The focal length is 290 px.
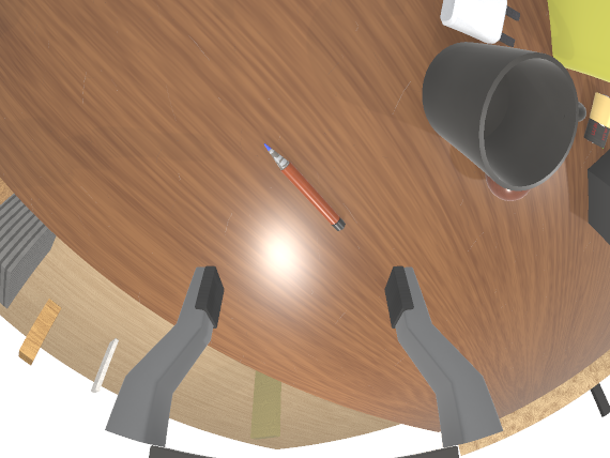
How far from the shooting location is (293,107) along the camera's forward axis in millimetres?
182

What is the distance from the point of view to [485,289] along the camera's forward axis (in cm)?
30.6

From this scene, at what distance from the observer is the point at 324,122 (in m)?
0.189

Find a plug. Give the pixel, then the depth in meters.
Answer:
(476, 10), 0.118 meters

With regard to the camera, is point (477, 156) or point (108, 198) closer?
point (477, 156)

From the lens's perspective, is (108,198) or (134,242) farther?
(134,242)

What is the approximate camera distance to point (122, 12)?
0.129m

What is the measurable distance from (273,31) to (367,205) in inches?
5.91

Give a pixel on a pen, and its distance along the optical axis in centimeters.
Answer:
(307, 189), 21.0 centimeters

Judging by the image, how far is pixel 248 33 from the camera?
150 mm

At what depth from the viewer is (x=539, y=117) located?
139 millimetres

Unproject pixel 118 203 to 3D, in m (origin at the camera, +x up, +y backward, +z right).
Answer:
(0.022, -0.222, -0.169)

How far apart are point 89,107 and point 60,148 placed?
57 mm

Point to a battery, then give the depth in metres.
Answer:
(600, 120), 0.152 metres

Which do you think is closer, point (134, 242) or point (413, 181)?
point (413, 181)

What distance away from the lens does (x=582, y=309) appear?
392 mm

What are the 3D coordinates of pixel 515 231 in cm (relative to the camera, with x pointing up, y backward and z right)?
(-0.5, -25.2, 22.7)

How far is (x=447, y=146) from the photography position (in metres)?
0.198

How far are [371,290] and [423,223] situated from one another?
93mm

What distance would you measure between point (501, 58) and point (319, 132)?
5.04 inches

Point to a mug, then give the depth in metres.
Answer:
(515, 111), 0.165 metres
